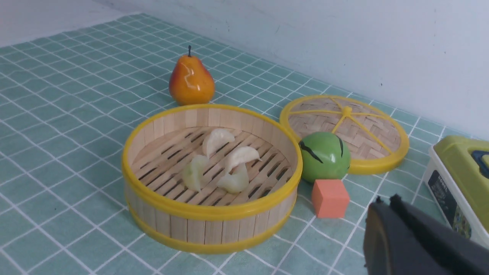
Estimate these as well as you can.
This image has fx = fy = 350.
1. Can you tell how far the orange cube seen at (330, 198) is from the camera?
About 0.442 metres.
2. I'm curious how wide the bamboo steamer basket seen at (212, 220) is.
About 0.204 metres.
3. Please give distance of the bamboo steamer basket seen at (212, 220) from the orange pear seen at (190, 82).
About 0.296 metres.
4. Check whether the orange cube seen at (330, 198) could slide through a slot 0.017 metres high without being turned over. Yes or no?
No.
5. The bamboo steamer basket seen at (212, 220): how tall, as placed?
About 0.080 metres.
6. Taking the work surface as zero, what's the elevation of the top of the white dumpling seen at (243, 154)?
About 0.046 metres.
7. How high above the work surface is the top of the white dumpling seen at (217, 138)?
About 0.057 metres.
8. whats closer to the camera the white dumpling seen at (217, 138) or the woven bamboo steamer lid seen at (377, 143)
The white dumpling.
